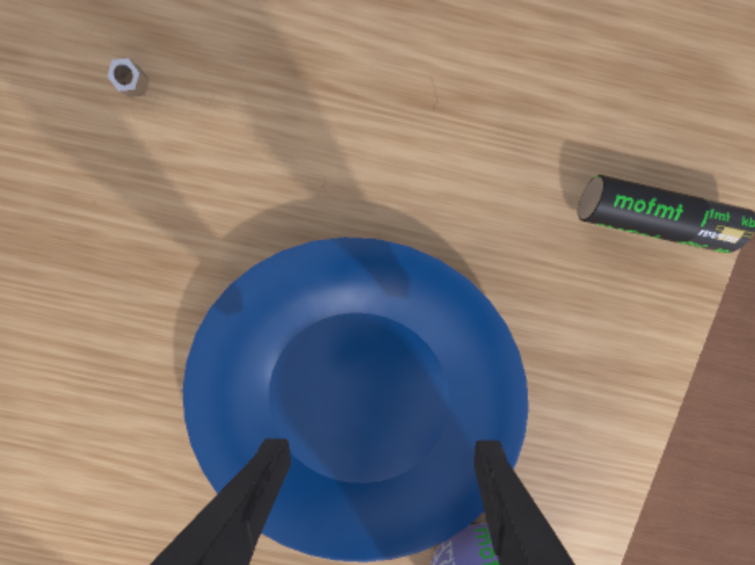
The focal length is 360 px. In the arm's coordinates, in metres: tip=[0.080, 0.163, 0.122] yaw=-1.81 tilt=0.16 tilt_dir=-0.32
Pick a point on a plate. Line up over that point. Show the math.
Plate: at (357, 394)
Where the gripper would land: (389, 390)
Error right in the image: about -0.017 m
Error up in the image: about -0.002 m
Image right, in the arm's axes = (cos(yaw), sin(yaw)) = (cos(-1.81), sin(-1.81)) = (-0.237, -0.972)
Image up, in the arm's axes = (-sin(yaw), cos(yaw)) = (0.972, -0.237)
Move = error right * image right + error up * image up = -0.017 * (-0.237, -0.972) + (-0.002) * (0.972, -0.237) = (0.002, 0.017) m
Target = tip + move = (0.080, 0.163) + (0.002, 0.017) = (0.082, 0.180) m
Distance to move = sqrt(0.002^2 + 0.017^2) = 0.017 m
Lined up to begin with (within 0.02 m)? 0.017 < 0.02, so yes
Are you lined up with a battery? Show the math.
Battery: at (665, 214)
Where the gripper would land: (389, 390)
Error right in the image: about 0.123 m
Error up in the image: about 0.088 m
Image right, in the arm's axes = (cos(yaw), sin(yaw)) = (cos(-1.81), sin(-1.81)) = (-0.237, -0.972)
Image up, in the arm's axes = (-sin(yaw), cos(yaw)) = (0.972, -0.237)
Move = error right * image right + error up * image up = 0.123 * (-0.237, -0.972) + 0.088 * (0.972, -0.237) = (0.056, -0.140) m
Target = tip + move = (0.080, 0.163) + (0.056, -0.140) = (0.136, 0.023) m
Distance to move = sqrt(0.056^2 + (-0.140)^2) = 0.151 m
Lined up (within 0.02 m)? 0.151 >= 0.02, so no
